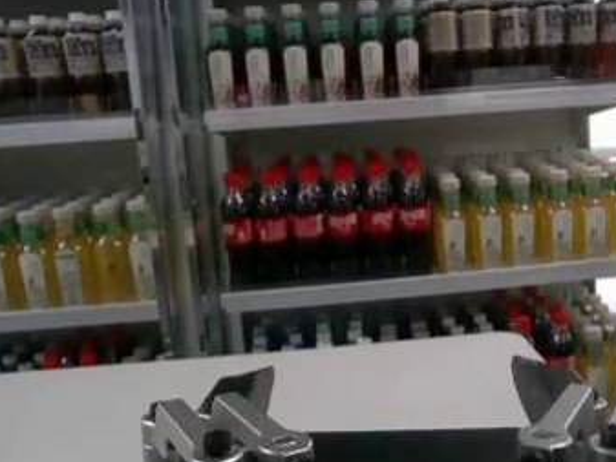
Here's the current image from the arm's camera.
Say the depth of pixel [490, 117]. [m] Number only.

1.489

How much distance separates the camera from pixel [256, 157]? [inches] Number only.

59.6

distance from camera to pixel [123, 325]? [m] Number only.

1.430

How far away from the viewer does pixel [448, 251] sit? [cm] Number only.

120.3

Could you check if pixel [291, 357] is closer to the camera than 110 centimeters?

Yes

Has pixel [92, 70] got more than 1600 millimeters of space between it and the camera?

No

